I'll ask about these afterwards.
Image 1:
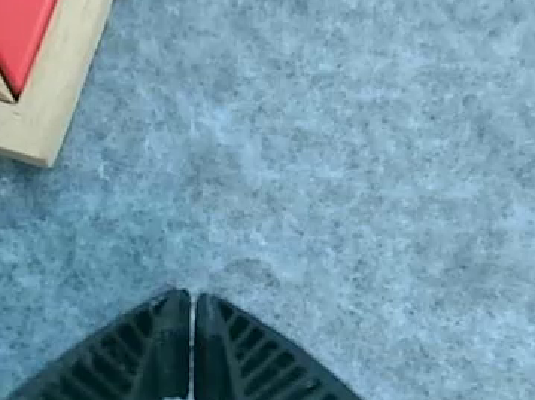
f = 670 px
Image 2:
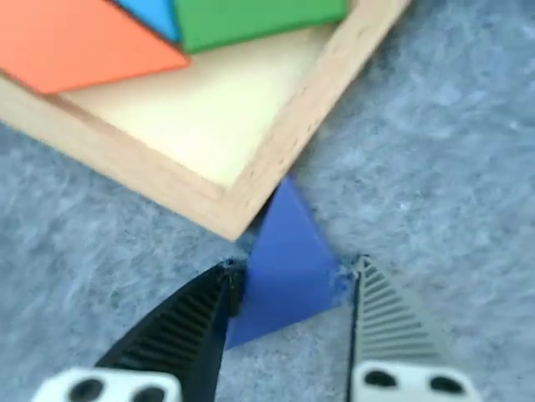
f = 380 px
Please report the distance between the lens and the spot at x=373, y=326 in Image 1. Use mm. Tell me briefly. About 148 millimeters from the camera.
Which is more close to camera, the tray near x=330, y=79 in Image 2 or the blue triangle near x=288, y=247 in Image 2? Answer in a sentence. The tray is in front.
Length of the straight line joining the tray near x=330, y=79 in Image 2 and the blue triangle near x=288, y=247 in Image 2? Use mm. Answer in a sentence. It comes to 49 millimeters.
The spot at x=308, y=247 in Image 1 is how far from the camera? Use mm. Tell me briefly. 148 millimeters, roughly.
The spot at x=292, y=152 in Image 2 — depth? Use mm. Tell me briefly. Maybe 98 millimeters.
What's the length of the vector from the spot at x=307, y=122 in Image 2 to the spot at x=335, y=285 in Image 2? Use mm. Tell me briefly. Just about 52 millimeters.
